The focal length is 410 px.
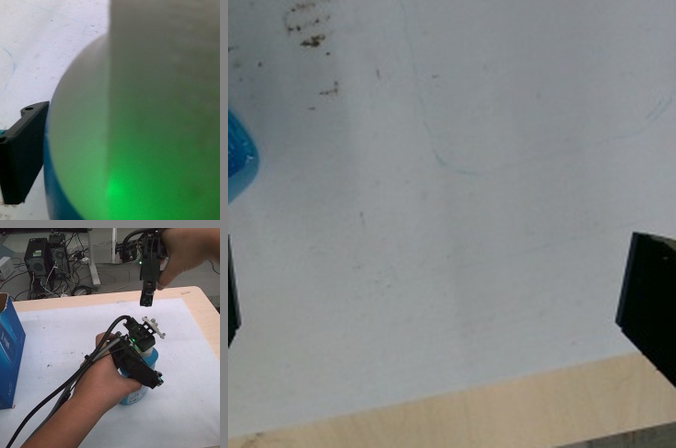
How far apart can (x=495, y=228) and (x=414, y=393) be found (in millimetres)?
171

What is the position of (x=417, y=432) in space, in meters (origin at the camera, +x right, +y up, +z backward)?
(-0.035, -0.208, -0.411)

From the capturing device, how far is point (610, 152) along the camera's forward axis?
0.33 metres

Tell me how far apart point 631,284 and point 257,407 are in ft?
1.18

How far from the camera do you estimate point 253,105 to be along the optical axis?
0.27 metres

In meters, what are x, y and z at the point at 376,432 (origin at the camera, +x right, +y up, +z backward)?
(-0.075, -0.208, -0.402)

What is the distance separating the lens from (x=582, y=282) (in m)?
0.36

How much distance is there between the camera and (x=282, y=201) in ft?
0.96

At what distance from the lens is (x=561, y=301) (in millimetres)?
366

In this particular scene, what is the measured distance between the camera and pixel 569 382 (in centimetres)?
42.2

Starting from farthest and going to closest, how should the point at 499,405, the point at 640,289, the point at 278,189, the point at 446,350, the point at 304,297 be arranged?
the point at 499,405 > the point at 446,350 > the point at 304,297 > the point at 278,189 > the point at 640,289

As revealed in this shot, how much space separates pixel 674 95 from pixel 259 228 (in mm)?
320

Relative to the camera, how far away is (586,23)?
29.4 cm

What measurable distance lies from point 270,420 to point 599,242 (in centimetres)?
32.8

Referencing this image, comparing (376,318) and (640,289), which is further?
(376,318)

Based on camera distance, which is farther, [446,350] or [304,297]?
[446,350]

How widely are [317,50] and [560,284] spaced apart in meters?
0.26

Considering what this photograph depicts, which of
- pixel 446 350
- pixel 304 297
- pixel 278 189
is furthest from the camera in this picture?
pixel 446 350

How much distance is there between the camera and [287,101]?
0.886 feet

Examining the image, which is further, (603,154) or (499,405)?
(499,405)

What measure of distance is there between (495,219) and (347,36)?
0.17m

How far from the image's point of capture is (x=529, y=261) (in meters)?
0.35

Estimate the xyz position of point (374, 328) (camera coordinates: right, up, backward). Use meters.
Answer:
(-0.066, -0.088, -0.342)
